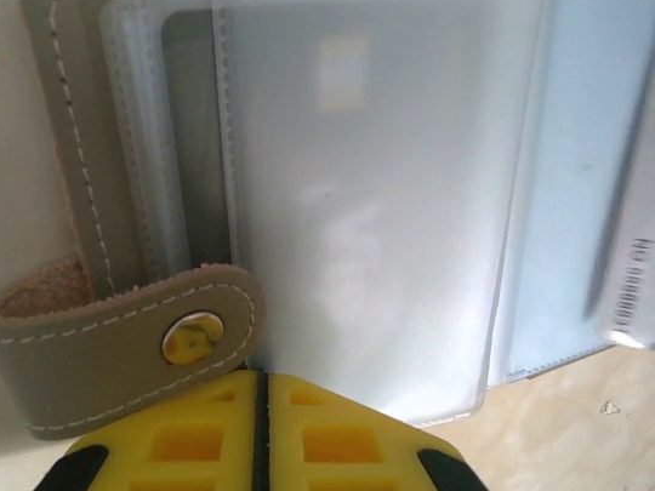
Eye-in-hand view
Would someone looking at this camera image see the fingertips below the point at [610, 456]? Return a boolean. false
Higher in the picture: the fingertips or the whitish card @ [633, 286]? the whitish card @ [633, 286]
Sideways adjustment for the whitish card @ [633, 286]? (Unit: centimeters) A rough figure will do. 9 centimeters to the right
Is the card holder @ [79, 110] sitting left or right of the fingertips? left
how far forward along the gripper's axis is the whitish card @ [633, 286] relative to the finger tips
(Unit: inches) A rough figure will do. 1 inch
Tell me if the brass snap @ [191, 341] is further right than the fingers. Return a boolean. false
